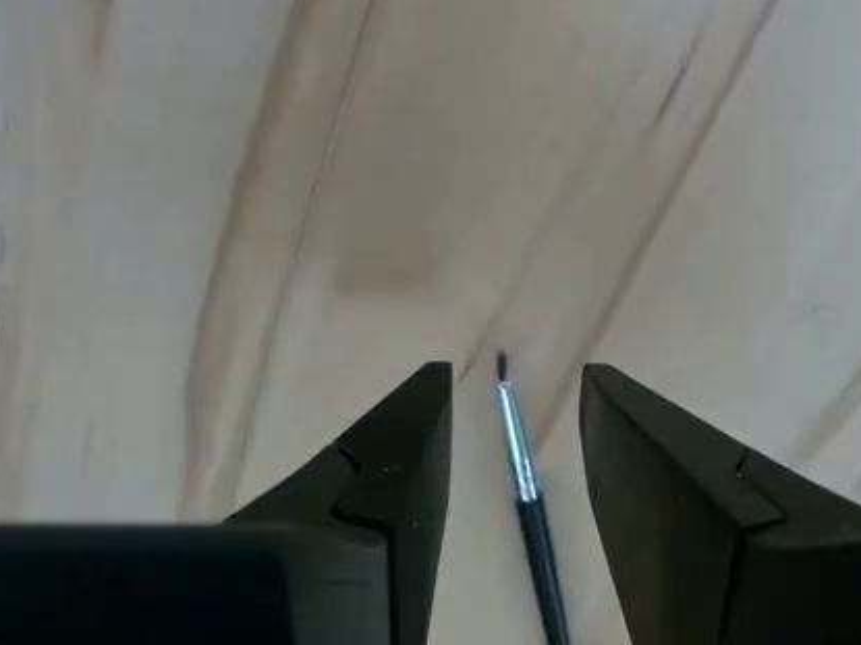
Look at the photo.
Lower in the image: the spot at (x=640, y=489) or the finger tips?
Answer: In the image, the spot at (x=640, y=489) appears lower than the finger tips.
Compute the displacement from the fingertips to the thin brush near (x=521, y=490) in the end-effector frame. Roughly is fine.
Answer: The end effector reaches the thin brush near (x=521, y=490) with its fingertips after moving 0 centimetres right, 4 centimetres down and 2 centimetres forward.
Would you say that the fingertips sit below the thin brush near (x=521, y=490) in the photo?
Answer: No.
